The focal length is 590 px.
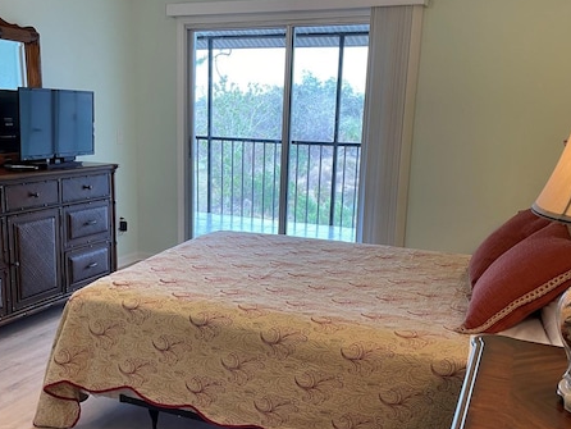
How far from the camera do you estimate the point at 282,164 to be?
190 inches

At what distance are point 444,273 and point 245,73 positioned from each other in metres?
2.79

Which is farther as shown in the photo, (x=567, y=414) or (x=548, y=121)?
(x=548, y=121)

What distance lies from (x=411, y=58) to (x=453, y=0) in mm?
449

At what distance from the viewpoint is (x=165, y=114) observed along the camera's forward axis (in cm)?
511

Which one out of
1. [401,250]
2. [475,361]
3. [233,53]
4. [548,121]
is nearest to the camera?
[475,361]

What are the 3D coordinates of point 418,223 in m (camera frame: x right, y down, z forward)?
(0.98, 0.07, 4.48)

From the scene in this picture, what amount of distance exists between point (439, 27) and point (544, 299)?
2.79 meters

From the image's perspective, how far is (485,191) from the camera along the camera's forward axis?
4293mm

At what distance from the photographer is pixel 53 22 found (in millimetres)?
4244

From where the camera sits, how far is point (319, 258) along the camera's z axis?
2.99 meters

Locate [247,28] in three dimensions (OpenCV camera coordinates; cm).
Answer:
(-31, -148, 480)

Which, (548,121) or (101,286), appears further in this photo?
(548,121)

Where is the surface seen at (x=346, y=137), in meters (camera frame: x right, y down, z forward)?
(0.48, -0.61, 4.77)

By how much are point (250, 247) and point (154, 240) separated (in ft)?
7.90

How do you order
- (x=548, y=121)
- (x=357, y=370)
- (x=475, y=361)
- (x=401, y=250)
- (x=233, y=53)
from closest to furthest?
1. (x=475, y=361)
2. (x=357, y=370)
3. (x=401, y=250)
4. (x=548, y=121)
5. (x=233, y=53)

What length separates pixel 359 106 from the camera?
464 centimetres

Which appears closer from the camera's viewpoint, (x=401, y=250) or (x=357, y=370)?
(x=357, y=370)

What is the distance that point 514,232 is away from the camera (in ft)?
8.44

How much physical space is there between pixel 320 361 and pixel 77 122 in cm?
287

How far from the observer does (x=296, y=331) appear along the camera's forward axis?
6.68 ft

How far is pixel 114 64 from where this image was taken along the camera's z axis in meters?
4.90

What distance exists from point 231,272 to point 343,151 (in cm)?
244
